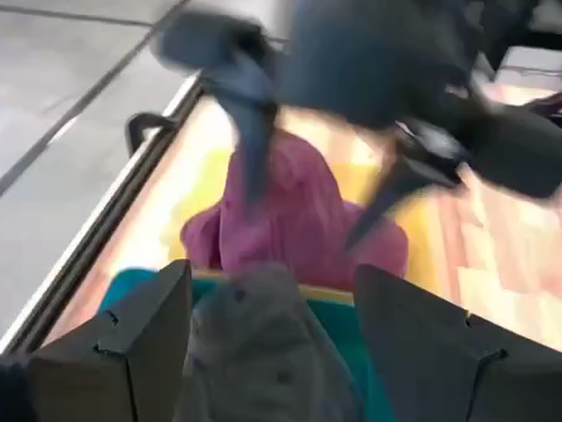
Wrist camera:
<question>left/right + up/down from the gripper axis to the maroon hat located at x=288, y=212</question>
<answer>3.1 centimeters right, 6.7 centimeters down</answer>
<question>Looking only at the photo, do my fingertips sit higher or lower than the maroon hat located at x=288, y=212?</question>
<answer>Lower</answer>
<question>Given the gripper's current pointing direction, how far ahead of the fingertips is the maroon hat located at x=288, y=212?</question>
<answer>About 23.3 centimeters</answer>
